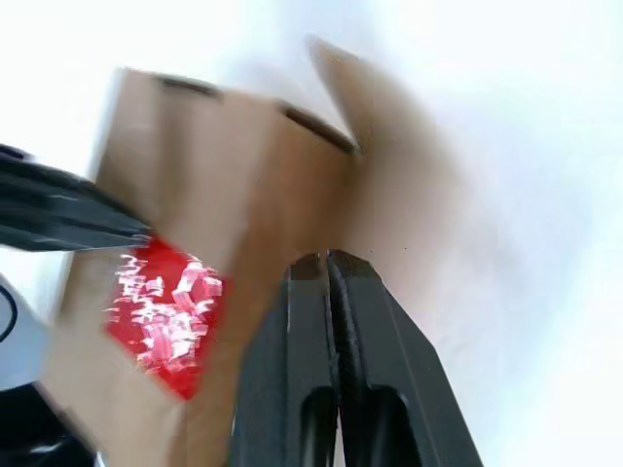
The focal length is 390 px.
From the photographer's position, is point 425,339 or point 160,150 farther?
point 160,150

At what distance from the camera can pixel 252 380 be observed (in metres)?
0.06

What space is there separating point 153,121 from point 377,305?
0.09m

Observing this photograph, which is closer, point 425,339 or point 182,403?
point 425,339

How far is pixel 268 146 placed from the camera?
9.9 cm

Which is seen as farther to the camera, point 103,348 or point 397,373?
point 103,348

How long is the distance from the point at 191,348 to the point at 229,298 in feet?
0.06

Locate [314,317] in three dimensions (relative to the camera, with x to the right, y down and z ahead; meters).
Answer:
(0.001, 0.014, 0.066)

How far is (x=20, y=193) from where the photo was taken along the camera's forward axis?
0.12 meters

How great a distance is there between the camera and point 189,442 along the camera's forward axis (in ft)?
0.36

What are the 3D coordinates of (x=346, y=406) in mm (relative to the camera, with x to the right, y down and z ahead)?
(6, 27, 60)

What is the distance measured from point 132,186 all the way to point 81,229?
2.1 cm

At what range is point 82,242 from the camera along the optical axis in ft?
0.39

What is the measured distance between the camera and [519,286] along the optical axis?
11.2cm

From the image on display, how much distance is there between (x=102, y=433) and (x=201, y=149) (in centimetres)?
9.7

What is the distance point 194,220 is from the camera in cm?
11.1

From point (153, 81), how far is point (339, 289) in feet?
0.32

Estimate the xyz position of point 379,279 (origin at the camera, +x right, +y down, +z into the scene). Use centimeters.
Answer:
(1.4, 0.9, 7.4)

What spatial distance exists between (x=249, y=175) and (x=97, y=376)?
0.09 metres

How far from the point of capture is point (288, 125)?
0.329ft

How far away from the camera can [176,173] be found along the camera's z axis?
0.375ft
